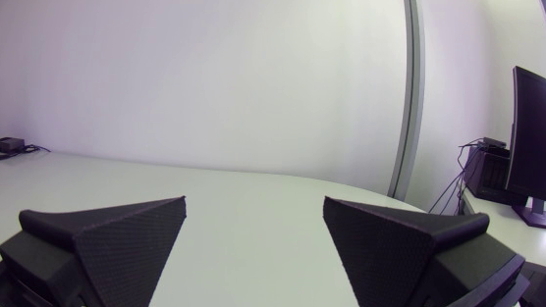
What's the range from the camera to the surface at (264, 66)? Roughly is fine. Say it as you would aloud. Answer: seven hundred thirty-three millimetres
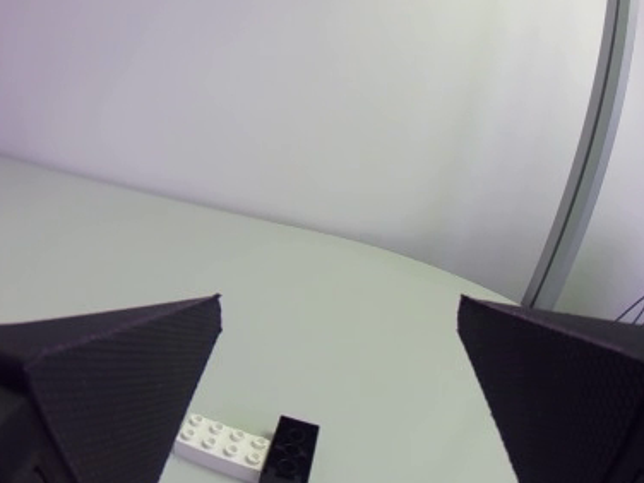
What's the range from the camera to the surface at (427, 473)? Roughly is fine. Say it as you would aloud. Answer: two hundred seventy-three millimetres
